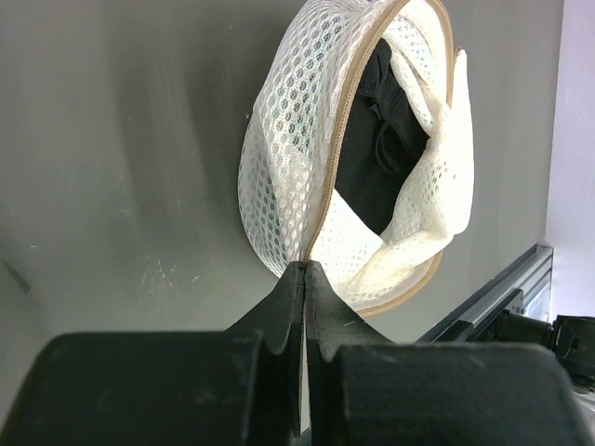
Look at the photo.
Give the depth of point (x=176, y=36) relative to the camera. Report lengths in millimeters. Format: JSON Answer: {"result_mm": 170}
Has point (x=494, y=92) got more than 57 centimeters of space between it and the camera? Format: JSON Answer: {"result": false}
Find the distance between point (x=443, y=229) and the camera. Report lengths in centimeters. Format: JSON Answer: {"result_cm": 21.6}
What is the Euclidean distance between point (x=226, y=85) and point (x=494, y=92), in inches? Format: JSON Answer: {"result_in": 14.7}
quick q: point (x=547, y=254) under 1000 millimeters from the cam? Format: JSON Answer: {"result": true}
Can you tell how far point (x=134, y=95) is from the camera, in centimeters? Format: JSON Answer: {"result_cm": 16.0}
